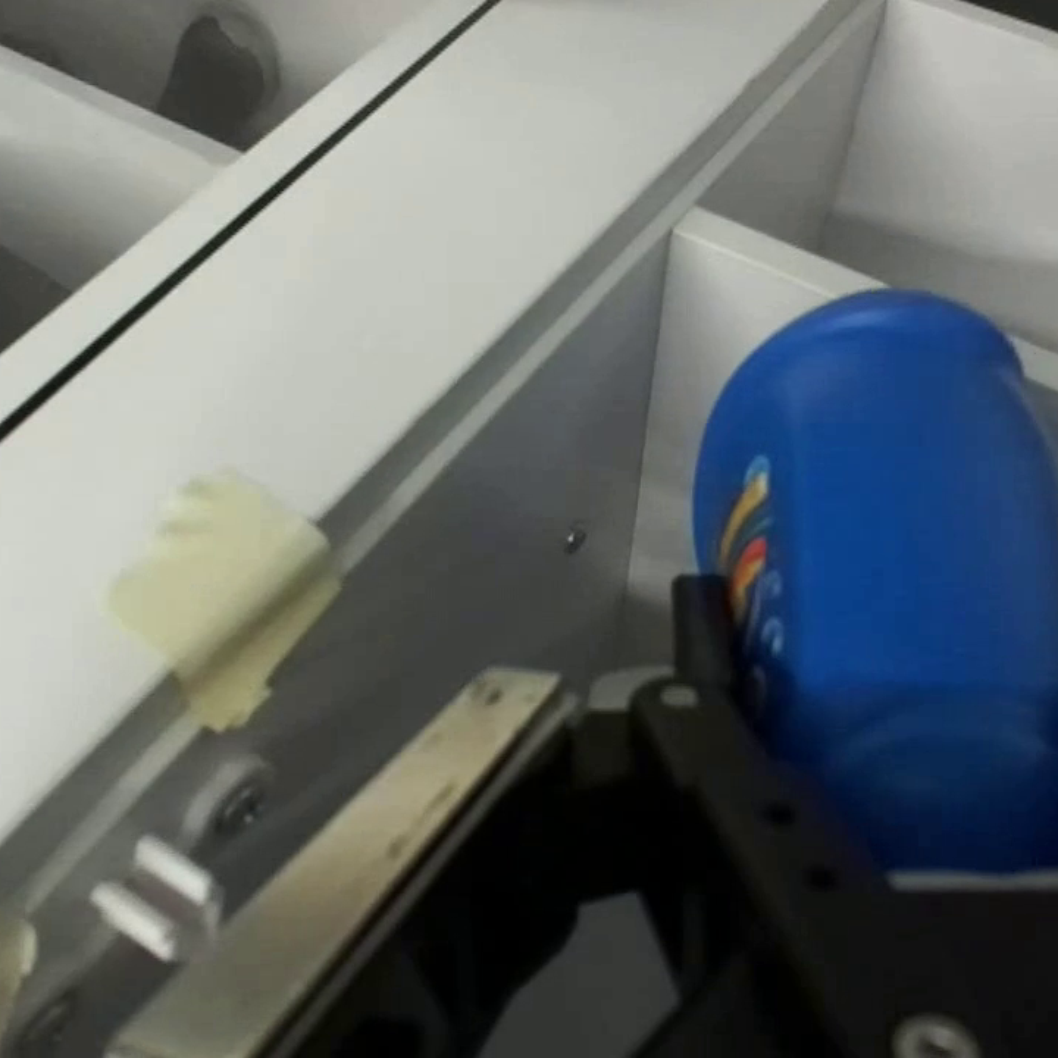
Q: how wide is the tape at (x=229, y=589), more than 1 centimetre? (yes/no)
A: yes
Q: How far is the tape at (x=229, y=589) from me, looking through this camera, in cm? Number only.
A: 13.4
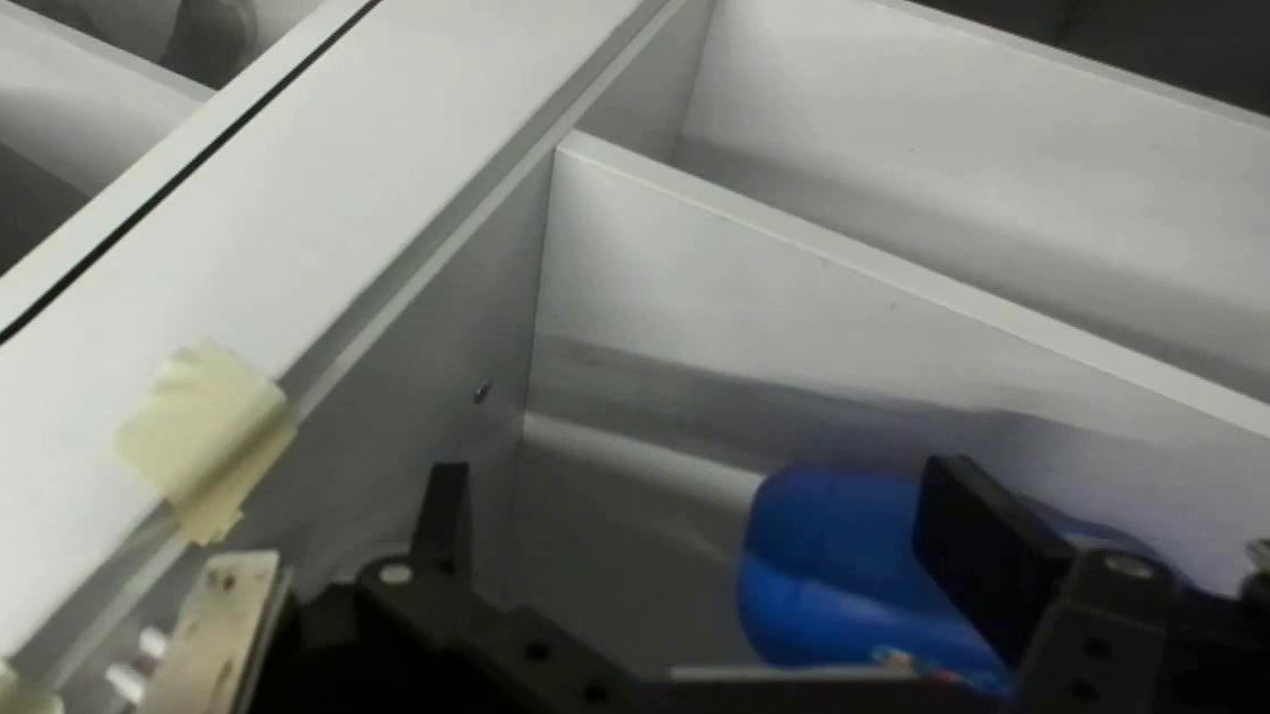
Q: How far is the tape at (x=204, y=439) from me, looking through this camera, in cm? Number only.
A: 12.8
